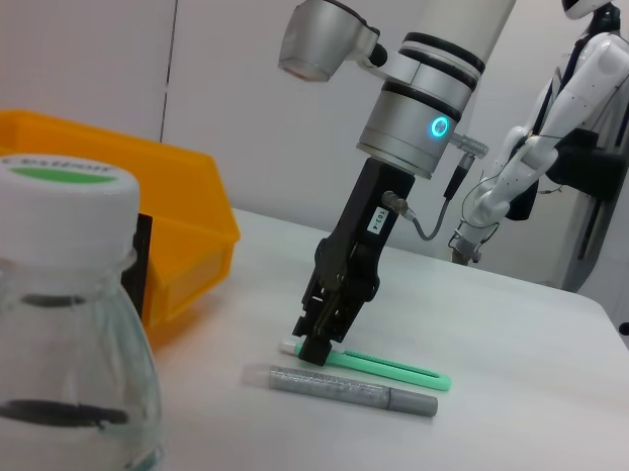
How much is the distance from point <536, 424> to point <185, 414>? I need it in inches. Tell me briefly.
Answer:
About 9.4 inches.
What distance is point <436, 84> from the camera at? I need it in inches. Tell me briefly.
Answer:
Roughly 15.8 inches from the viewpoint.
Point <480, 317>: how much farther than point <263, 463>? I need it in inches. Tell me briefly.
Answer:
The gap is 10.7 inches.
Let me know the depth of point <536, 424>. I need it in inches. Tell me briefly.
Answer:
Its depth is about 16.9 inches.
